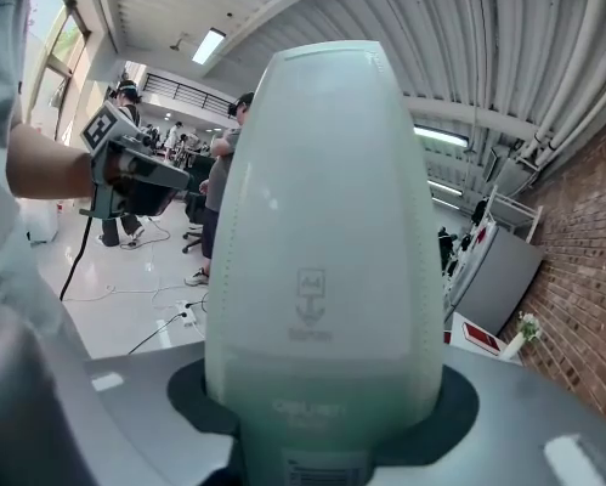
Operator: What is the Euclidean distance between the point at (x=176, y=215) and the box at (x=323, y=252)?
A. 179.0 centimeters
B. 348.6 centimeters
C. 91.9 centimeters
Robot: B
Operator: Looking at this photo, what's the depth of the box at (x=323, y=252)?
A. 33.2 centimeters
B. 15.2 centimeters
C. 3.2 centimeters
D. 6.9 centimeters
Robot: D
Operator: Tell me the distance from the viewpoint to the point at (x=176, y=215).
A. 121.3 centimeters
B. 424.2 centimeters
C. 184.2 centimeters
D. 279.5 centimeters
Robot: D
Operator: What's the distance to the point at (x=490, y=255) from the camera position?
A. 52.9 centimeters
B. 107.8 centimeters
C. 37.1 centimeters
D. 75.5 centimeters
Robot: B
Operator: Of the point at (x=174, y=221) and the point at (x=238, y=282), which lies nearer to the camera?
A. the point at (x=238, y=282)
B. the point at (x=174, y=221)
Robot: A
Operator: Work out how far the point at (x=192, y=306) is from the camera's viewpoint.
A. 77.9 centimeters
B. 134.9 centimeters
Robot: B
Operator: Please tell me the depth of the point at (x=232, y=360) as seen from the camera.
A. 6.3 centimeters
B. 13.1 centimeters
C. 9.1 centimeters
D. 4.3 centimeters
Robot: A
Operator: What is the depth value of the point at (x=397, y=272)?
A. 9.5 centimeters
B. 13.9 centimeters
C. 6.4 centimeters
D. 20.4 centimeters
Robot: C
